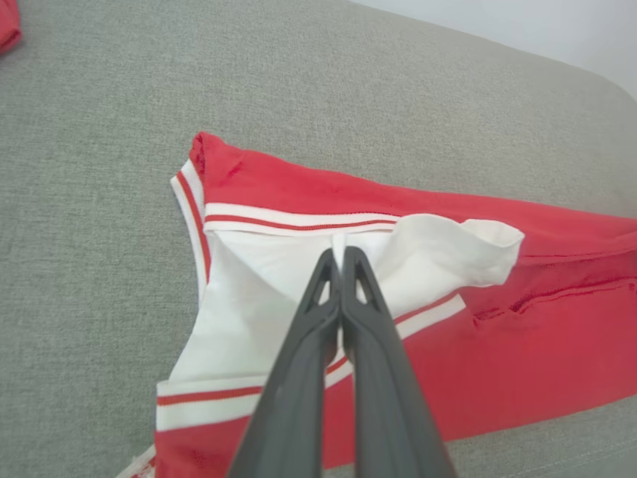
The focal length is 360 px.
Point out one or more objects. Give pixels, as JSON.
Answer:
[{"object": "white panel", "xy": [438, 263]}]

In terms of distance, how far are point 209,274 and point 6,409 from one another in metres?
0.098

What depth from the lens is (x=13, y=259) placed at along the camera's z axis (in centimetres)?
16.8

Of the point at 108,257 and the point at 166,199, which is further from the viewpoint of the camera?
the point at 166,199

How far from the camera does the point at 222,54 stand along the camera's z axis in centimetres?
26.7

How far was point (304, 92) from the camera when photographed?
0.879 ft

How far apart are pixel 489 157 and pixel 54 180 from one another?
30.3 cm

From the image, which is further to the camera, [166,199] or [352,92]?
[352,92]

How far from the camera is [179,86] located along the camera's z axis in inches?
9.44

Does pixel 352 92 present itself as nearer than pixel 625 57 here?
Yes

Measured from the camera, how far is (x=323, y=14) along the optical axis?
351 mm

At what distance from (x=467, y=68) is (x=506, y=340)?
296mm

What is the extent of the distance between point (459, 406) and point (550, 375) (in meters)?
0.074

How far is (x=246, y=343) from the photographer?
0.549 ft

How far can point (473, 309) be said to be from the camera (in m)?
0.215

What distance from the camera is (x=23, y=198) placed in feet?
0.592

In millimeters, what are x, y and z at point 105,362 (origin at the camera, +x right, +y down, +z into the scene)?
(-96, 56, 160)

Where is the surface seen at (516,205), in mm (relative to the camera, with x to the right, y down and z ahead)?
(150, -25, 257)
